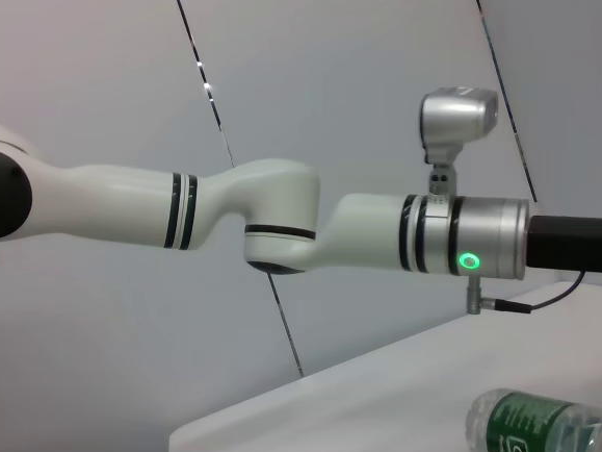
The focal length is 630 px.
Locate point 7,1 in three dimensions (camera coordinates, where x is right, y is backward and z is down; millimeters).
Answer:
(-373, -819, -285)

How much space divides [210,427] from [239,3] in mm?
554

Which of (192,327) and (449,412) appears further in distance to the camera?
(192,327)

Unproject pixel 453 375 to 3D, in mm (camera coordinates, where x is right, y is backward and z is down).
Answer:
(168, -689, 164)

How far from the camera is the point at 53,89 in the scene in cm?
82.7

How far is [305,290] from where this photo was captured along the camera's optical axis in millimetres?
884

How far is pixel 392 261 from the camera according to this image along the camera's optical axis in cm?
47.4

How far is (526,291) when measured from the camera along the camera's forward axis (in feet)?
3.010

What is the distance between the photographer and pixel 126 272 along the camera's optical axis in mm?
834

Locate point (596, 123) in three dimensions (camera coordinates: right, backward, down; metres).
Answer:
(0.354, -0.757, -0.123)

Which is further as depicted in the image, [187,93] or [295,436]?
[187,93]

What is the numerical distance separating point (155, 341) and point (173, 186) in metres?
0.408

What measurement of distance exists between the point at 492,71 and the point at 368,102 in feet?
0.610

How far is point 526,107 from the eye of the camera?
875mm

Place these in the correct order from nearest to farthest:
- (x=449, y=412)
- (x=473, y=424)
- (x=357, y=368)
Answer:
(x=473, y=424)
(x=449, y=412)
(x=357, y=368)

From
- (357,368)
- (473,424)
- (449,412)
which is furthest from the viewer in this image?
(357,368)

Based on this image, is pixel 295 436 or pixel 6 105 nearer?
pixel 295 436

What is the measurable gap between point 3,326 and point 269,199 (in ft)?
1.630

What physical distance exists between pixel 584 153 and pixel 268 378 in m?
0.506

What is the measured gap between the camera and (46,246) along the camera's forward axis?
81.9cm

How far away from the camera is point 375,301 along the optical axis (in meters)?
0.896

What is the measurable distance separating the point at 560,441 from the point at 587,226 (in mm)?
146

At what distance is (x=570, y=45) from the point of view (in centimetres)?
75.7
